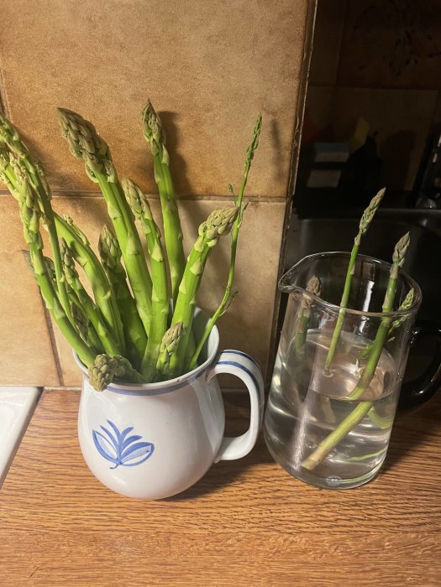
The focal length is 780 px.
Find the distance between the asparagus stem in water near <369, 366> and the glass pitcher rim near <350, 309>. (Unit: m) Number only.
0.056
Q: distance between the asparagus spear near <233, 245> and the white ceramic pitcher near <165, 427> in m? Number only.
0.152
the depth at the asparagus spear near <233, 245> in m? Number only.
0.598
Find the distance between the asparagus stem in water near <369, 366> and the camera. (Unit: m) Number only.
0.636
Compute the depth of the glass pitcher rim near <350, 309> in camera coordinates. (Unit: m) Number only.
0.613
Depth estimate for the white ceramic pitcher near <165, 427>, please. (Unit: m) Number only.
0.610
